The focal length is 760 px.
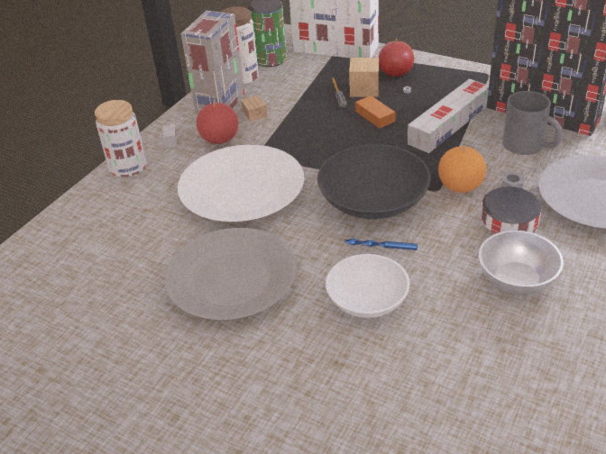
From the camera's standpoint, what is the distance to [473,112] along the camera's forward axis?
133.5 centimetres

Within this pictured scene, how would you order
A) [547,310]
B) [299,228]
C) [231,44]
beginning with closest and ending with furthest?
1. [547,310]
2. [299,228]
3. [231,44]

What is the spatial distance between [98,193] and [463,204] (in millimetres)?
584

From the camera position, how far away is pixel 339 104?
1385 millimetres

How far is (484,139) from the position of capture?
1.290 metres

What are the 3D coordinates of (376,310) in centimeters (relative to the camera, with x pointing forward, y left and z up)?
(100.0, -9.7, -11.0)

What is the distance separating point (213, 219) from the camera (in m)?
1.137

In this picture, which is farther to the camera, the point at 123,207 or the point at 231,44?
the point at 231,44

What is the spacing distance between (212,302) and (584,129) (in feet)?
2.302

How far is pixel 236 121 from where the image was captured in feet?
4.280

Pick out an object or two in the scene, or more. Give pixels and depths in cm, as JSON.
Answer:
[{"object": "plate", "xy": [241, 183], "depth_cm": 123.0}, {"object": "cube", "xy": [363, 77], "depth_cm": 139.1}]

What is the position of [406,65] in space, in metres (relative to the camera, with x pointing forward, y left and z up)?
(1.431, -0.195, 0.306)

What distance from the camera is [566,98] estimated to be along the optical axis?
126.3cm

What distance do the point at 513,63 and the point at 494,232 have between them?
13.71 inches

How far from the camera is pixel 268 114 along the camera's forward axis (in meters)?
1.391

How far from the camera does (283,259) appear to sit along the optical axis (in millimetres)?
1071

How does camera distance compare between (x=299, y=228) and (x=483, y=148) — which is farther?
(x=483, y=148)

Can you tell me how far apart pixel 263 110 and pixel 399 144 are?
0.259 m
